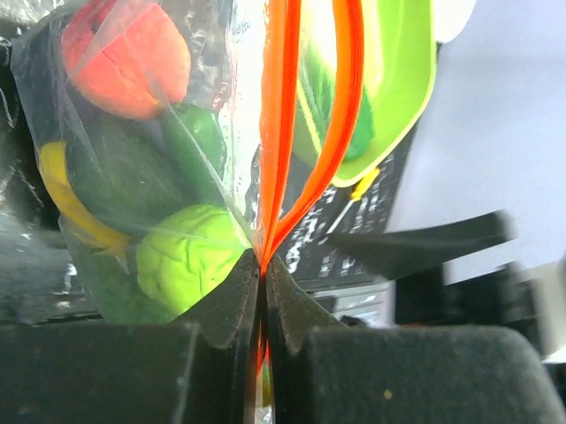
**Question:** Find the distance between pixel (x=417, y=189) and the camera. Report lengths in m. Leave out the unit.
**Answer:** 0.808

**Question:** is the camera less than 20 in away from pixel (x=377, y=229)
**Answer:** no

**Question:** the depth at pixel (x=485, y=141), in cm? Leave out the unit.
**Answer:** 73.1

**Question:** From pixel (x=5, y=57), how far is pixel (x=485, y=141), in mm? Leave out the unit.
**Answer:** 744

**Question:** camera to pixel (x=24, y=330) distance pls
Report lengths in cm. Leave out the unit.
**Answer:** 3.2

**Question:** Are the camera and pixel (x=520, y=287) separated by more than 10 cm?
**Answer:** yes

